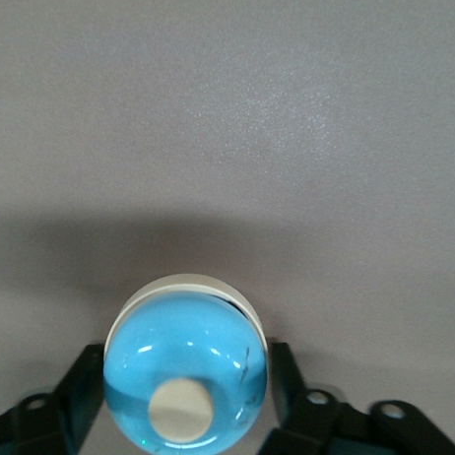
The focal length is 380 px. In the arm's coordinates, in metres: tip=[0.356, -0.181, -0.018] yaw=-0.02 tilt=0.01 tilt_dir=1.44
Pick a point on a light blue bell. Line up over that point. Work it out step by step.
Light blue bell: pixel (187, 366)
Where the gripper would land: (187, 358)
Error right in the picture ≈ 0.004 m
Error up in the picture ≈ 0.020 m (measured parallel to the ground, though from here the point appears below the landing spot)
Picture right, in the arm's axes = (cos(yaw), sin(yaw)) = (cos(-0.02), sin(-0.02)) = (1.000, -0.020)
Picture up, in the arm's axes = (-sin(yaw), cos(yaw)) = (0.020, 1.000)
Move = error right × picture right + error up × picture up = 0.004 × (1.000, -0.020) + 0.020 × (0.020, 1.000) = (0.004, 0.020) m
Goal = tip + move = (0.356, -0.181) + (0.004, 0.020) = (0.360, -0.161) m
Distance to move = √(0.004² + 0.020²) = 0.02040 m
Lined up before moving (within 0.02 m)? 0.02040 ≥ 0.02, so no
